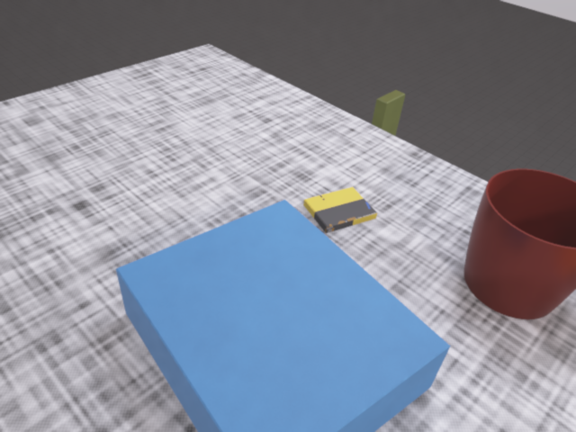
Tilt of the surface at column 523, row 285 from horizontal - 84°
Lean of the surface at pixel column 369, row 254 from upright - 90°
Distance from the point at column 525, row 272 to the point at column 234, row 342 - 20 cm
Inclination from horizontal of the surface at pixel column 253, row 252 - 0°
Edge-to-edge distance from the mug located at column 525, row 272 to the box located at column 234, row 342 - 8 cm
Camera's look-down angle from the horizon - 40°
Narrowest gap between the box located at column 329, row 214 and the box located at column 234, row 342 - 4 cm
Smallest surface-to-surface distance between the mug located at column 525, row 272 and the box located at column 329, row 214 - 8 cm
